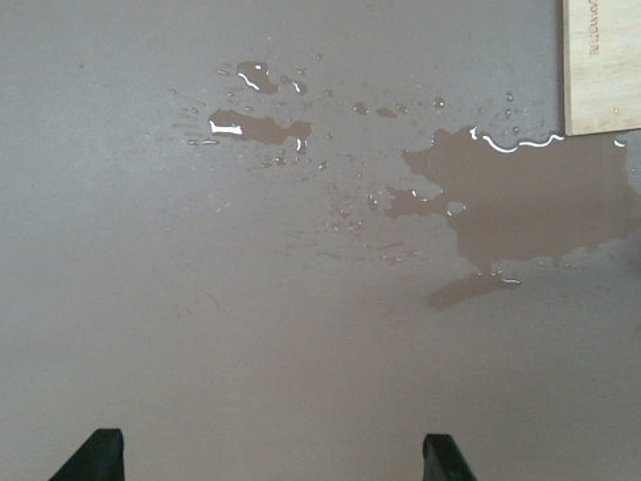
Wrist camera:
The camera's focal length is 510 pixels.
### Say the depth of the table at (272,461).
25.9 inches.

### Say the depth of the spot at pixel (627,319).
25.2 inches.

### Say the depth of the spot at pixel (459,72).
23.3 inches.

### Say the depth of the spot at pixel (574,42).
22.8 inches.

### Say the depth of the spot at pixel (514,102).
23.6 inches.

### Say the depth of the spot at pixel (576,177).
24.1 inches.

